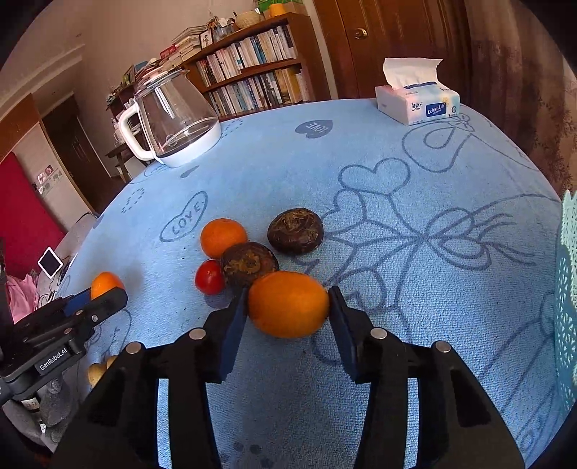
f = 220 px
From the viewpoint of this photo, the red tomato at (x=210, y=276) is 15.7 centimeters away.
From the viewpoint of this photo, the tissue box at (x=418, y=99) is 23.5 centimeters away.
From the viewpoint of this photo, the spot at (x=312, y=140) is 29.2 centimeters away.
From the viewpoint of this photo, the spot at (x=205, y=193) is 27.3 centimeters away.
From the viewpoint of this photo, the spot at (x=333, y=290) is 11.2 centimeters away.
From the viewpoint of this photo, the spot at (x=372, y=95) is 100.3 centimeters away.
